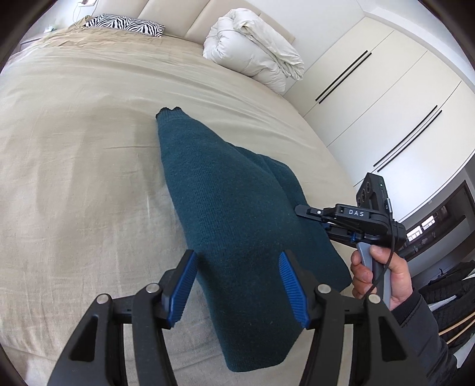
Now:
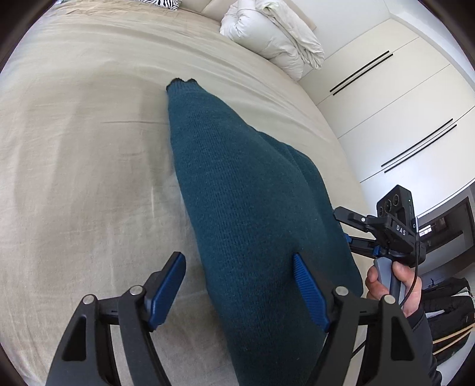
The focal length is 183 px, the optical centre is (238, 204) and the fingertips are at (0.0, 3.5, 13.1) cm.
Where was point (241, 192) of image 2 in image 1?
[213, 189]
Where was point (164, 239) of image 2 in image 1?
[158, 234]
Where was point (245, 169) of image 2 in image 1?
[217, 174]
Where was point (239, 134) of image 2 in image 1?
[214, 149]
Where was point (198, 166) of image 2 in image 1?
[182, 174]
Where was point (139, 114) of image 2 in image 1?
[134, 140]
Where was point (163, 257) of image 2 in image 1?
[156, 248]
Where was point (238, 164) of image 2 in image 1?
[211, 170]
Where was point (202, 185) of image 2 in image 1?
[185, 188]
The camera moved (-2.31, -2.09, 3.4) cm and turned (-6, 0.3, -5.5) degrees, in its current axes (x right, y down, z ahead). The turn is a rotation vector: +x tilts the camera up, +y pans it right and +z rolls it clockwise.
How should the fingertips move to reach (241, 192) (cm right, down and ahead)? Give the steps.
In image 1: (213, 189)
Lens distortion: small
Without the rotation = (213, 189) rotated by (6, -0.3, 5.5) degrees = (214, 167)
Parallax in x = 214 − 241 = -27 px
Pixels from centre = 214 − 238 = -24 px
Depth = (focal length × move right − pixels from centre × move ahead) ÷ parallax = (183 × (-2.31) − (-24) × 3.4) ÷ (-27) = (-422.73 − (-81.6)) ÷ (-27) = -341.13 ÷ (-27) = 12.6 cm
Right of the camera = (x − centre x) × depth ÷ focal length = (241 − 238) × 12.6 ÷ 183 = 0.2 cm
Down from the camera = (y − centre y) × depth ÷ focal length = (192 − 204) × 12.6 ÷ 183 = -0.8 cm
Offset = (right, down, depth) − fingertips = (0.2, -0.8, 12.6) − (0.0, 3.5, 13.1) = (0.2, -4.3, -0.5) cm
Between the fingers? no
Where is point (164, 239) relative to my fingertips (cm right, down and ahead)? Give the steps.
In image 1: (158, 234)
Lens distortion: small
Without the rotation = (158, 234) rotated by (6, -0.3, 5.5) degrees = (156, 207)
Parallax in y = 207 − 239 = -32 px
Pixels from centre = 207 − 204 = 3 px
Depth = (focal length × move down − pixels from centre × move ahead) ÷ parallax = (183 × (-2.09) − 3 × 3.4) ÷ (-32) = (-382.47 − 10.2) ÷ (-32) = -392.67 ÷ (-32) = 12.3 cm
Right of the camera ≈ -5.3 cm
Down from the camera ≈ 2.5 cm
Offset = (right, down, depth) − fingertips = (-5.3, 2.5, 12.3) − (0.0, 3.5, 13.1) = (-5.3, -1.0, -0.8) cm
Between the fingers? no
